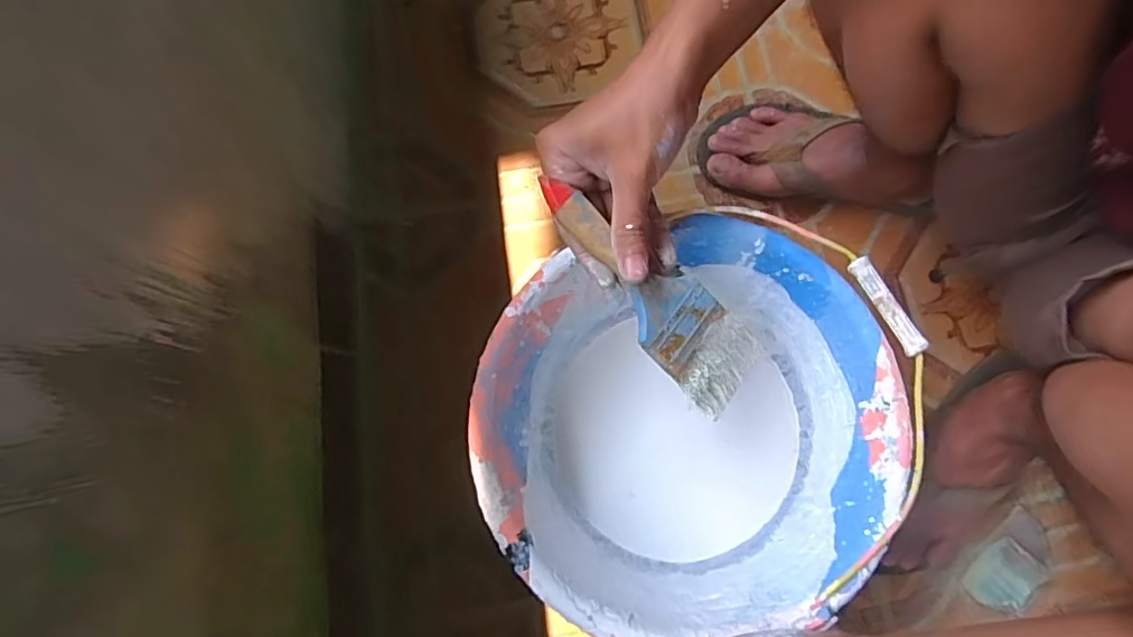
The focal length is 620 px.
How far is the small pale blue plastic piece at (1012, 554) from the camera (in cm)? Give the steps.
Edges: (1043, 526), (975, 603)
Actual size: about 9.4 cm
Size in the image = sqrt((1043 - 975)^2 + (603 - 526)^2) = 103 px
Distance = focal length * actual size / size in the image = 620 * 9.4 / 103 = 56.6 cm
